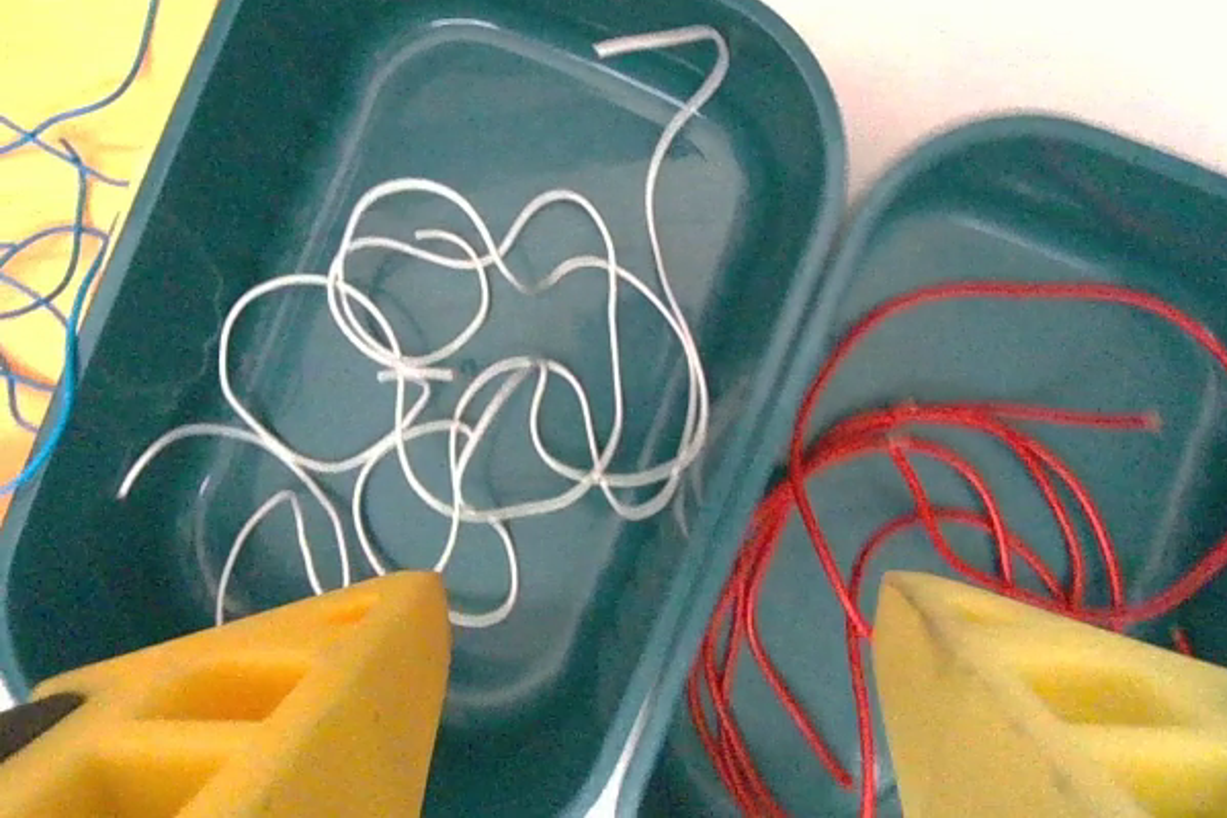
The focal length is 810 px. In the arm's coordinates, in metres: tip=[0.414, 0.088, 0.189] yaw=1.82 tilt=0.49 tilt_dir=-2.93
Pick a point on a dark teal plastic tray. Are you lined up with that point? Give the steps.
Dark teal plastic tray: pixel (406, 27)
Spot straight below the gripper: (650, 445)
Error right in the picture ≈ -0.077 m
Error up in the picture ≈ 0.131 m
Picture right, in the arm's axes = (cos(yaw), sin(yaw)) = (cos(1.82), sin(1.82)) = (-0.247, 0.969)
Picture up, in the arm's axes = (-sin(yaw), cos(yaw)) = (-0.969, -0.247)
Move = error right * picture right + error up * picture up = -0.077 * (-0.247, 0.969) + 0.131 * (-0.969, -0.247) = (-0.108, -0.107) m
New position = tip + move = (0.414, 0.088) + (-0.108, -0.107) = (0.306, -0.019) m
Length of the move = sqrt((-0.108)^2 + (-0.107)^2) = 0.152 m
Lined up (within 0.02 m)? 0.152 >= 0.02, so no
